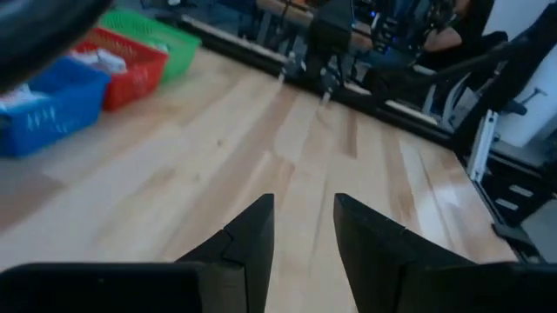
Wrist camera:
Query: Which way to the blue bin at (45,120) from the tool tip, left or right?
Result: Left.
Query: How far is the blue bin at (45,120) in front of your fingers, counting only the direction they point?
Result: 14.6 centimetres.
